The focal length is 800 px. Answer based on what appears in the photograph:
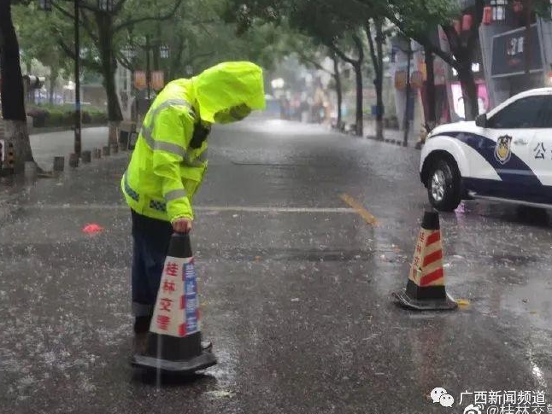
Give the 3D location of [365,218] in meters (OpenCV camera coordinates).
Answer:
(1.28, 0.16, 11.50)

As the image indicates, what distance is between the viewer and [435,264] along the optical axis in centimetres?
628

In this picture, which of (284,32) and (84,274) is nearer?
(84,274)

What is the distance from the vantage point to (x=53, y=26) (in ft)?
110

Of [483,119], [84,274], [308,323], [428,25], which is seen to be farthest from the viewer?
[428,25]

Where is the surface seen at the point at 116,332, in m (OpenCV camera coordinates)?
(-1.12, 0.88, 5.61)

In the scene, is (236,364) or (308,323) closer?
(236,364)

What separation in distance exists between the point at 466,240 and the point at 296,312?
4.15 metres

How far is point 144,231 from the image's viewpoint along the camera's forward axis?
516cm

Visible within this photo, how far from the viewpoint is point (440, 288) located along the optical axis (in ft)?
20.6

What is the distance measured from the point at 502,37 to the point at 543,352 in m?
33.2

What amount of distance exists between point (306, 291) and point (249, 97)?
102 inches

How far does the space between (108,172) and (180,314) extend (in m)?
15.0

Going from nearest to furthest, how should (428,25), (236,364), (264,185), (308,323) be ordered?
(236,364) → (308,323) → (264,185) → (428,25)

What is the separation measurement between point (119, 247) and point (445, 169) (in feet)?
18.1

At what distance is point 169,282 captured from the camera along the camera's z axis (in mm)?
4560

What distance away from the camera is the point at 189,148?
4890 millimetres

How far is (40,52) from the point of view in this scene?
1470 inches

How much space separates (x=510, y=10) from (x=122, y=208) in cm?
2846

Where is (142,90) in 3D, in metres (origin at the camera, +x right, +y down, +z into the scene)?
(-7.77, -6.80, 46.36)

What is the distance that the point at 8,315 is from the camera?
5994mm

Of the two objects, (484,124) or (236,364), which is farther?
(484,124)

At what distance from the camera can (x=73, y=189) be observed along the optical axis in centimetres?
1508
